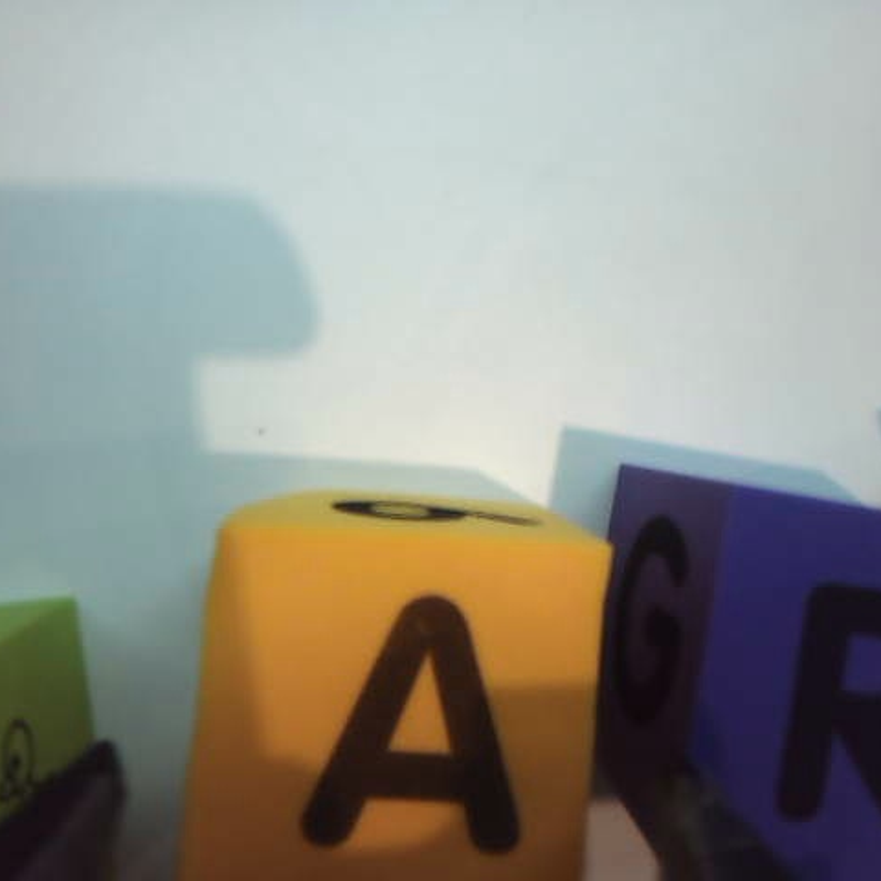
Q1. Determine whether the yellow block at column 399, row 698 is within 2.5 cm of the end-effector fingertips.
A1. yes

